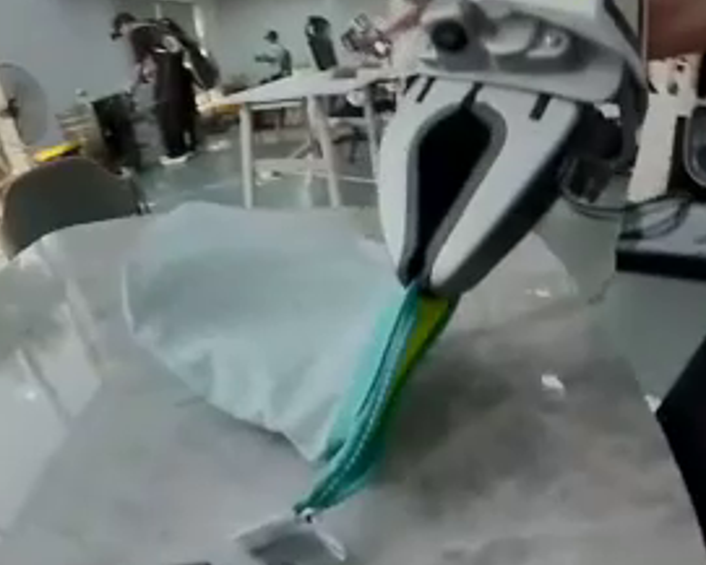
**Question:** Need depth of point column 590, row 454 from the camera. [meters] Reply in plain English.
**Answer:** From the lens, point column 590, row 454 is about 0.192 m away.

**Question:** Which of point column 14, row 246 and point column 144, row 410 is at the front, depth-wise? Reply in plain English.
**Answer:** Of point column 14, row 246 and point column 144, row 410, the camera is closer to point column 144, row 410.

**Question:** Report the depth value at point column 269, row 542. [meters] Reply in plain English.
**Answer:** The depth of point column 269, row 542 is 0.142 m.

